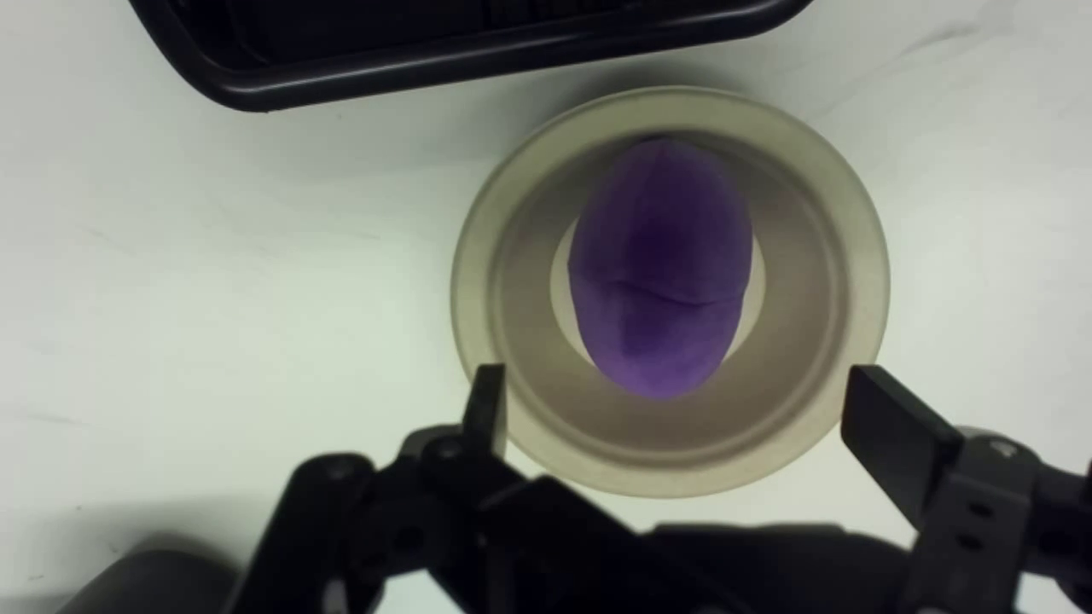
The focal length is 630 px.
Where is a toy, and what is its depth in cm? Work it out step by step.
Pixel: (660, 264)
Edge pixels: (630, 391), (687, 143)
Span in pixels = √((687 - 630)² + (391 - 143)²) = 254 px
Physical span ≈ 8.3 cm
Depth = focal length · physical span / span in pixels = 630 · 8.3 / 254 = 20.6 cm
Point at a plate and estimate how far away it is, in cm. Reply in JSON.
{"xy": [478, 280], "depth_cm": 24.3}
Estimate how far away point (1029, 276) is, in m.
0.250
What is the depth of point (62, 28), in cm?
25.2
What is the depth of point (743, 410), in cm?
25.1
